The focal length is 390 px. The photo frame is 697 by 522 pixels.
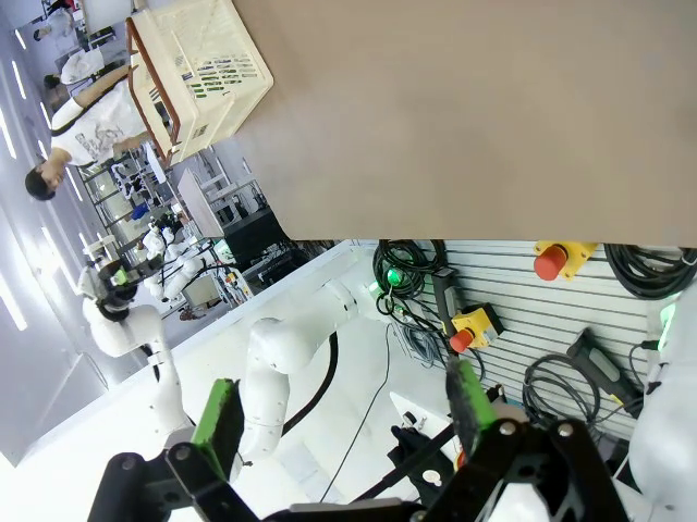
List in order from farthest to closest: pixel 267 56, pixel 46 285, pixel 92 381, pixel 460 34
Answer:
pixel 46 285, pixel 92 381, pixel 267 56, pixel 460 34

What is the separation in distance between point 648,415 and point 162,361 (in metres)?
0.91

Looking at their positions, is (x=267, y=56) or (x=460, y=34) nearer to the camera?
(x=460, y=34)

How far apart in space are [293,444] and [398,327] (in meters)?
1.25

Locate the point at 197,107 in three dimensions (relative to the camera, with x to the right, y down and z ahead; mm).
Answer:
(-259, -283, 613)

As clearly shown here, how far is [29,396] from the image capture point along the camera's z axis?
2188 millimetres

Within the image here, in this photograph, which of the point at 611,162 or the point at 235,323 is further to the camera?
the point at 235,323

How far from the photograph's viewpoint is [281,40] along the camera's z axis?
586 millimetres

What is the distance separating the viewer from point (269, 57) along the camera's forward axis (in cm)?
64.5

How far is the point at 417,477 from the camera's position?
3.784ft

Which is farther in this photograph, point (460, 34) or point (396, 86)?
point (396, 86)

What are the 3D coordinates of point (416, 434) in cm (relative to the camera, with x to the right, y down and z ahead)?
(23.1, 54.6, 121.2)

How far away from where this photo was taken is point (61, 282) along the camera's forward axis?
4.05 m

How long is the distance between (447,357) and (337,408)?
1326mm

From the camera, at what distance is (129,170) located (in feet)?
20.64

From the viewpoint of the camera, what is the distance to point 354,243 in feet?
3.70

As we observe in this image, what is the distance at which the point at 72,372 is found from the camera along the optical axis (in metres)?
3.06

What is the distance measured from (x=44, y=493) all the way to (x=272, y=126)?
2.36 meters

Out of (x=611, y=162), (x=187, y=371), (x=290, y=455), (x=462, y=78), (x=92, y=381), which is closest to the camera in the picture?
(x=611, y=162)

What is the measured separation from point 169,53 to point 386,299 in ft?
2.38

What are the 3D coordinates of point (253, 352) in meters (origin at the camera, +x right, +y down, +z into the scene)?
(-0.217, 0.194, 0.885)

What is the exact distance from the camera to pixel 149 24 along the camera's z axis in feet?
1.78

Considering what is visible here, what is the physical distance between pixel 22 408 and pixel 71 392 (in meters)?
0.83
